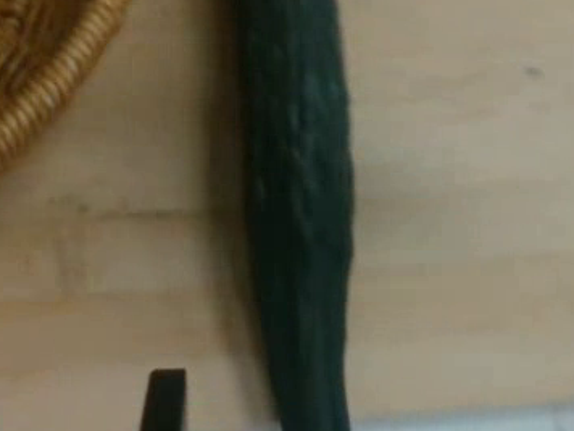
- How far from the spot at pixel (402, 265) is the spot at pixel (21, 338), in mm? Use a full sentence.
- The distance of the spot at pixel (21, 338) from the spot at pixel (402, 265) is about 123mm.
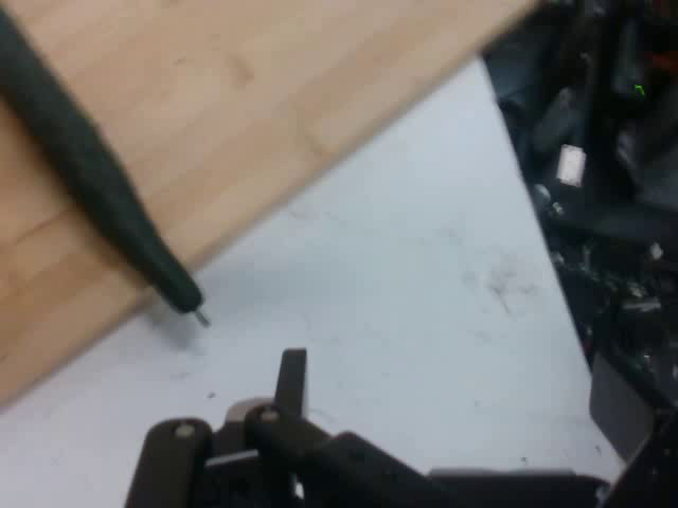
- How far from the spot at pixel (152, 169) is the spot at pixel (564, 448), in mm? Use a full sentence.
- The distance of the spot at pixel (564, 448) from the spot at pixel (152, 169) is about 294mm.
